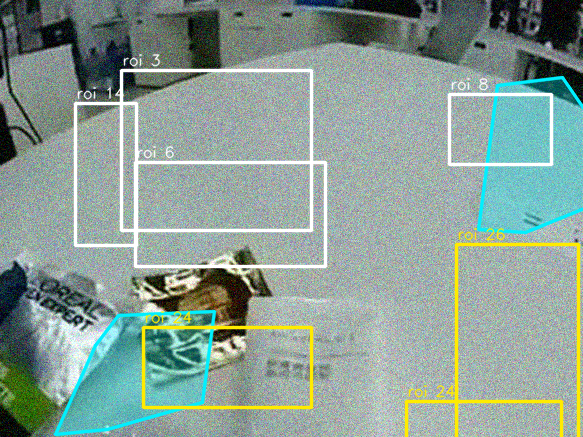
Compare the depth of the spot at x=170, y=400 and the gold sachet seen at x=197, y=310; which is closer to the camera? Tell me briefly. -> The spot at x=170, y=400 sits closer.
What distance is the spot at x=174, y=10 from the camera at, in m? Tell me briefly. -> It's roughly 2.838m from the lens.
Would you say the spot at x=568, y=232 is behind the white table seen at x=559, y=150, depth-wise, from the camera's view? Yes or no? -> No
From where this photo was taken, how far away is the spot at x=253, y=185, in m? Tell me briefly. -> About 0.271m from the camera.
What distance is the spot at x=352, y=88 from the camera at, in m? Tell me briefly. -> Maybe 0.490m.
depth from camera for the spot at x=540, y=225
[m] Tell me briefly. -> I'd estimate 0.236m.
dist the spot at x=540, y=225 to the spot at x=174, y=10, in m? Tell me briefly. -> It's about 3.330m.
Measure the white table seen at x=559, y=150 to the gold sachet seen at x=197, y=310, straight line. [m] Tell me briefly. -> Straight line: 0.411m.
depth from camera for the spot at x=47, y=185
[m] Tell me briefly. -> Its depth is about 0.298m.
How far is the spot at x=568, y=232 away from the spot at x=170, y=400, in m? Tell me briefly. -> Just about 0.269m.
